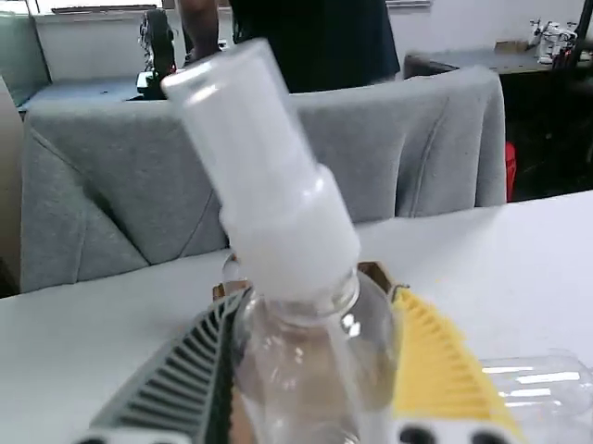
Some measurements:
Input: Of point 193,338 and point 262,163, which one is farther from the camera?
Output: point 193,338
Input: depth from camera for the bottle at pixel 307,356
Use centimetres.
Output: about 13.4 centimetres
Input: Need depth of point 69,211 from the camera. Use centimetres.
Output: about 45.3 centimetres
